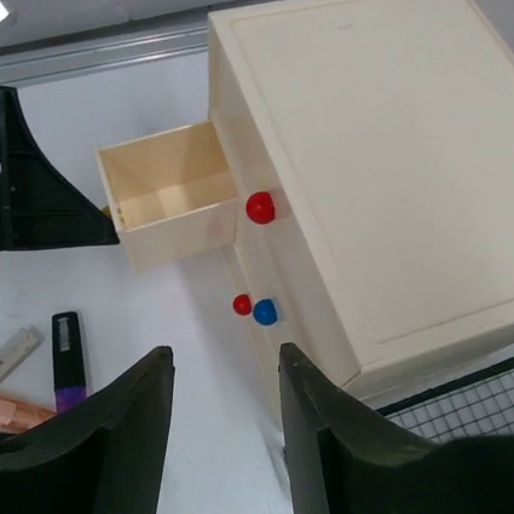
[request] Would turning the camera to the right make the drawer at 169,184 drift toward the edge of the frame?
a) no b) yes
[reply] b
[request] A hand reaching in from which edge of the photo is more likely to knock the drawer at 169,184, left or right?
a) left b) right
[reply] a
